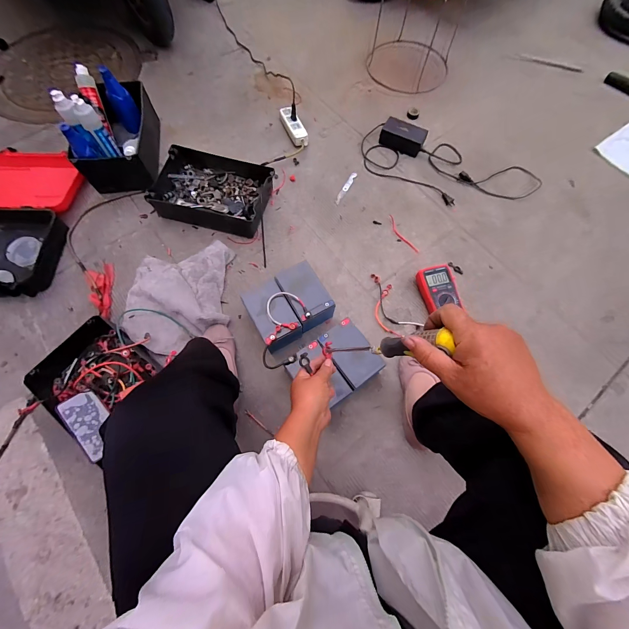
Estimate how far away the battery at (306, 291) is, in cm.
77.6
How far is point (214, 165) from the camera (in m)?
0.87
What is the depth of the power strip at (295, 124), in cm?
103.4
